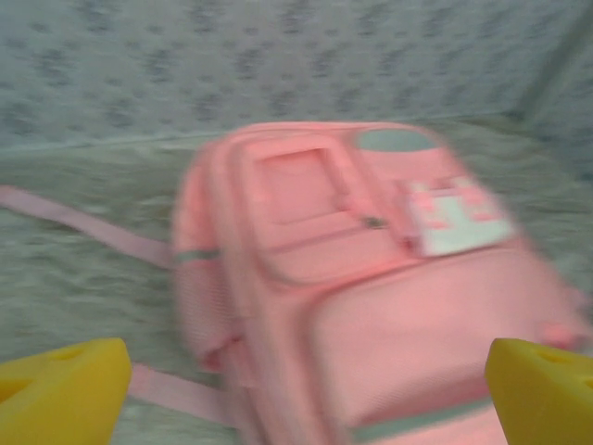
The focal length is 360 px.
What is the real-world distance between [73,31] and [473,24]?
57.2 cm

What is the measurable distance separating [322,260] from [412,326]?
8.1cm

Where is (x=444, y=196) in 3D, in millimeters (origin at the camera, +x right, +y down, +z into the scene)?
(138, -26, 350)

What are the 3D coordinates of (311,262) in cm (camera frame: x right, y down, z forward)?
(0.8, 3.0, 27.6)

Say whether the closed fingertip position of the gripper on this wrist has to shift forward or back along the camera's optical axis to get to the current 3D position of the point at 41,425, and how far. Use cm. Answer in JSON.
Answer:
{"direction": "back", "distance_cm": 2.7}

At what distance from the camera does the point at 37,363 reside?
0.076 meters

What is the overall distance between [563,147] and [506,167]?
20.9 cm

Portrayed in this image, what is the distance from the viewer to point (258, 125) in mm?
370

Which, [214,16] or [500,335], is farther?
[214,16]

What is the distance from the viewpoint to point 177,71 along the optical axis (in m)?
0.473

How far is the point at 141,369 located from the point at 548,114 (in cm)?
85.3

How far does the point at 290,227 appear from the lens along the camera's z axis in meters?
0.299

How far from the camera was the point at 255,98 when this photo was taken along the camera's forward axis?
1.781ft

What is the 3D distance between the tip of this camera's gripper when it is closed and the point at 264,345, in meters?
0.176

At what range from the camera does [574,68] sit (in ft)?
2.229

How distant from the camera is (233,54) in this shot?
1.576 feet

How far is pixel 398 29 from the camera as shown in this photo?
53.9 centimetres

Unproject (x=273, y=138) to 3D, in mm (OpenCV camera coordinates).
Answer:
(-26, -81, 351)

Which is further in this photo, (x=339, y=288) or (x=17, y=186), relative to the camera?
(x=17, y=186)

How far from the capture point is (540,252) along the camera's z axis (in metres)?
0.506

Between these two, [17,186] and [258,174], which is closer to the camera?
[258,174]

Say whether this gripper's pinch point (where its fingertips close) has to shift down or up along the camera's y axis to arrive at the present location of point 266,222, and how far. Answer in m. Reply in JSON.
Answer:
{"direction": "up", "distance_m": 0.036}

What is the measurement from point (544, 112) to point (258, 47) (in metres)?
0.620

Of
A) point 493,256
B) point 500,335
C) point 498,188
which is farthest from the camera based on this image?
point 498,188

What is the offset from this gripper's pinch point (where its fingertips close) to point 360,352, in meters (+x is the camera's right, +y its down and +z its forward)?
(0.040, 0.055, 0.158)

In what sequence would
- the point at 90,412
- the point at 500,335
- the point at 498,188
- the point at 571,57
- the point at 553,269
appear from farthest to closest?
the point at 571,57
the point at 498,188
the point at 553,269
the point at 500,335
the point at 90,412

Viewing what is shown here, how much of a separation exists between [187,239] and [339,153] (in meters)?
0.163
